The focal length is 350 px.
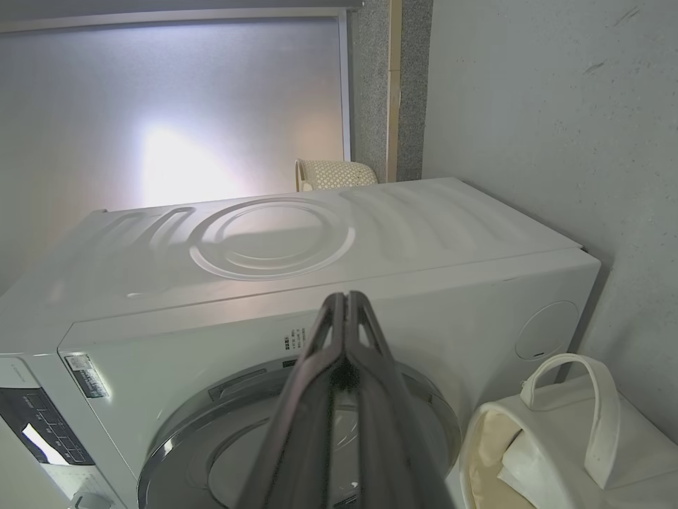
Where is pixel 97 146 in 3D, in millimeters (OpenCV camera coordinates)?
(-779, -348, 1114)

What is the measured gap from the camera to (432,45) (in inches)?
37.12

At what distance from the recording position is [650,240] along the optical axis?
1.449 feet

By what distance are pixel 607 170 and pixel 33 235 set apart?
5.162ft

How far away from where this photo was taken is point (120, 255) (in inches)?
20.44

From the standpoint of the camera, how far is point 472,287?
0.45 m

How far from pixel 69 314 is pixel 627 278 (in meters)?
0.73

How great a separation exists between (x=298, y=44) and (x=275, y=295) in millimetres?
1054

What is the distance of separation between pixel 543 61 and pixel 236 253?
614mm

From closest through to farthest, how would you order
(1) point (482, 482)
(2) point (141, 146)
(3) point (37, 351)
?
(3) point (37, 351), (1) point (482, 482), (2) point (141, 146)

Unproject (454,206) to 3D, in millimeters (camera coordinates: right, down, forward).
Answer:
(230, -96, 688)

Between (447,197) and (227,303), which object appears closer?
(227,303)

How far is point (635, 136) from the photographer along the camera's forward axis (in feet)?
1.47

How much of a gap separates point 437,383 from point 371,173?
0.77 meters

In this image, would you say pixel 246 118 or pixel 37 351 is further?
pixel 246 118

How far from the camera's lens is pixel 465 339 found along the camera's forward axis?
49.1 centimetres

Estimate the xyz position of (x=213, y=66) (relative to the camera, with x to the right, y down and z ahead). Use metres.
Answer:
(-0.406, -0.608, 1.115)

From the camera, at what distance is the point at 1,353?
356 mm

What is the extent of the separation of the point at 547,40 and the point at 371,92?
0.60m

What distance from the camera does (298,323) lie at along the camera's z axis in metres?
0.41

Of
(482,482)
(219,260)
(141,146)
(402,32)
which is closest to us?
(219,260)

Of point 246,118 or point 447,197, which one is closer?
point 447,197

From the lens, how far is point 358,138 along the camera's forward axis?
125.4 cm
